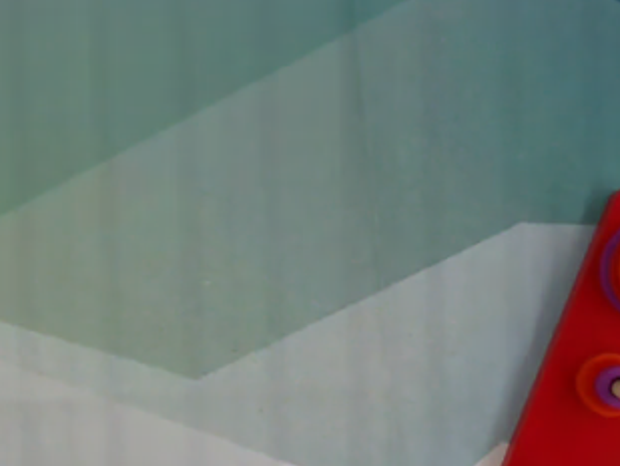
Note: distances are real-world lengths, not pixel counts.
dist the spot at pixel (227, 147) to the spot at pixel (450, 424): 17.5 centimetres
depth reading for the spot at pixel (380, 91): 44.6 centimetres
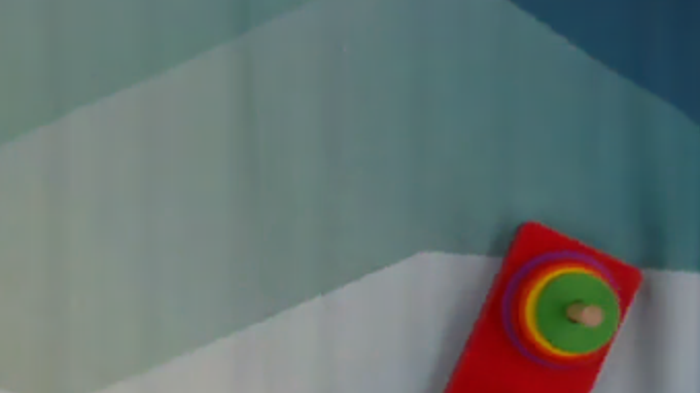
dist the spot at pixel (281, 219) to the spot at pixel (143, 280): 6.7 centimetres
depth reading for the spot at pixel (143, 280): 42.0 centimetres
